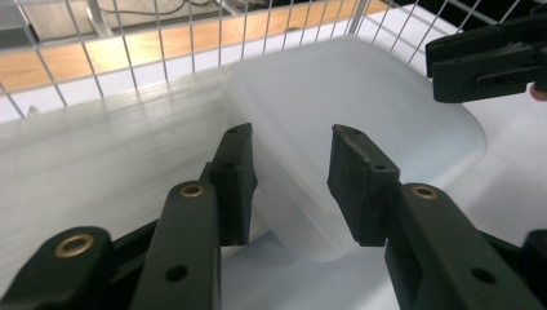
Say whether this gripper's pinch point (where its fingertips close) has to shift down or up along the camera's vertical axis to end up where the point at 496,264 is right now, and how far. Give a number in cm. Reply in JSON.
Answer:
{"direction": "down", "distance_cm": 1.8}

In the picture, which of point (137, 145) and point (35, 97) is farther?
point (35, 97)

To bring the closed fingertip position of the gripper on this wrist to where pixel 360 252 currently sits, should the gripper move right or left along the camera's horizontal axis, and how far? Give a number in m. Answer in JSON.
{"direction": "right", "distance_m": 0.047}

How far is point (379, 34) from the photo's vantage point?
0.380 m

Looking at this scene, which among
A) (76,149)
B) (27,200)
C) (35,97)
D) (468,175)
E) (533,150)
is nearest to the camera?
(27,200)

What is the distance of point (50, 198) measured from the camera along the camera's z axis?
0.158 m

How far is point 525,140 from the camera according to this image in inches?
11.27

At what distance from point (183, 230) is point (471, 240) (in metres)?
0.059

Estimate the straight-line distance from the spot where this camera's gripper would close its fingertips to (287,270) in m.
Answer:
0.087

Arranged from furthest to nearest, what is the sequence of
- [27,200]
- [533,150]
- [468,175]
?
1. [533,150]
2. [468,175]
3. [27,200]

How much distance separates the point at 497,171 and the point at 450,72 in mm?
151

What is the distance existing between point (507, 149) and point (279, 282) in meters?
0.264

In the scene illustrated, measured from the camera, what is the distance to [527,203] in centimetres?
23.1

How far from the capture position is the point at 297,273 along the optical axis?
0.548 ft

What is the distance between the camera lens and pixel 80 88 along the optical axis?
228mm

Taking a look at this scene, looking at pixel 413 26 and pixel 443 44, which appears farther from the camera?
pixel 413 26

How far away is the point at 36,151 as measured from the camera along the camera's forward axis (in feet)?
0.574

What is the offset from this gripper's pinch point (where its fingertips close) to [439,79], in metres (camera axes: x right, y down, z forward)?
(0.085, -0.045, 0.048)

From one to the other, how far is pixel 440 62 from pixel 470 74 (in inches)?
0.69

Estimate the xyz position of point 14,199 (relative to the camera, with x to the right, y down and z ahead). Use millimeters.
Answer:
(-144, 25, 154)

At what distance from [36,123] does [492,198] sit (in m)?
0.347

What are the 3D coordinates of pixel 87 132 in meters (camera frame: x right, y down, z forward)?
(-0.128, -0.016, 0.191)

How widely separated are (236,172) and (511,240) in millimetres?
233

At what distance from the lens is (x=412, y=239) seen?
2.49 inches

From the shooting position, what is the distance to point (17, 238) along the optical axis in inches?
5.60

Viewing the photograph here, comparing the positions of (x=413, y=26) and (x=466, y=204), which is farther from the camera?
(x=413, y=26)

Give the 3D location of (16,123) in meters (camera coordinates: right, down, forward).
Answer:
(-0.172, -0.021, 0.186)
